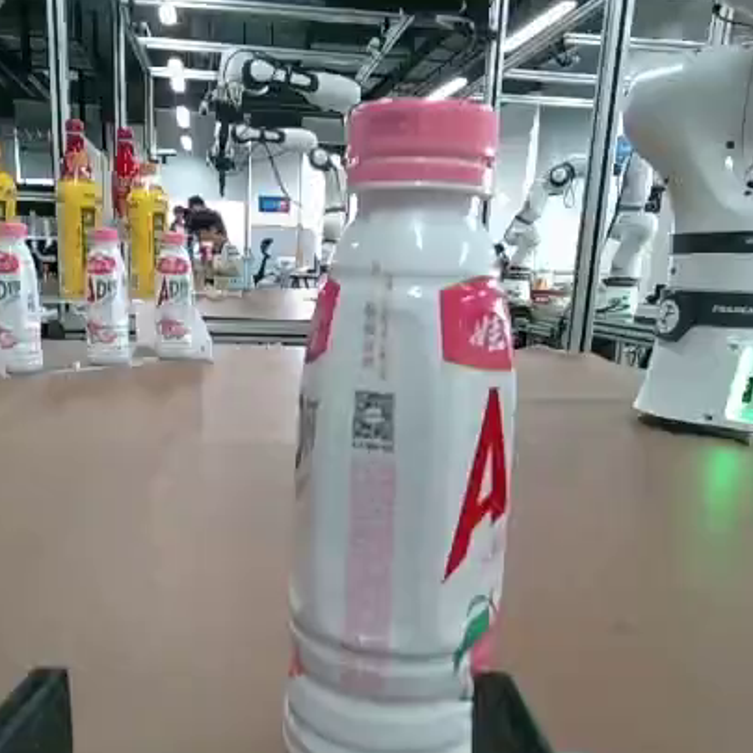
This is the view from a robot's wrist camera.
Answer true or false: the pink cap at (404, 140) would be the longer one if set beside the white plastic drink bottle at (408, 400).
false

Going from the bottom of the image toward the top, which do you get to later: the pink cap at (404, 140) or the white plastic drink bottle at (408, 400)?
the pink cap

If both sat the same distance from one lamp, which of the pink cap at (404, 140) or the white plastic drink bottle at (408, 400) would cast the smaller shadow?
the pink cap

